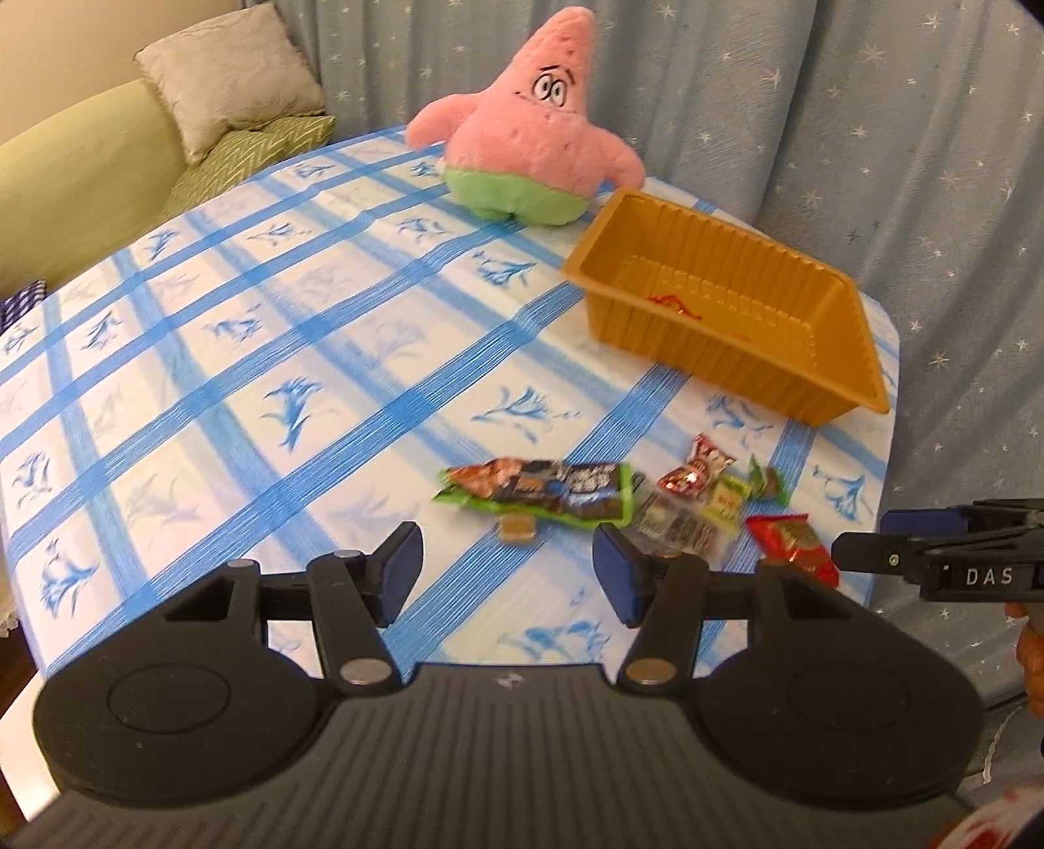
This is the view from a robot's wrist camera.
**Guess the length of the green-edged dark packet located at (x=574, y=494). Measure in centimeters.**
10.6cm.

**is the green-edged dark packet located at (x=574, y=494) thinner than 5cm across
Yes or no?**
Yes.

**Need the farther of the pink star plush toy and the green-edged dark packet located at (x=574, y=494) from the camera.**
The pink star plush toy.

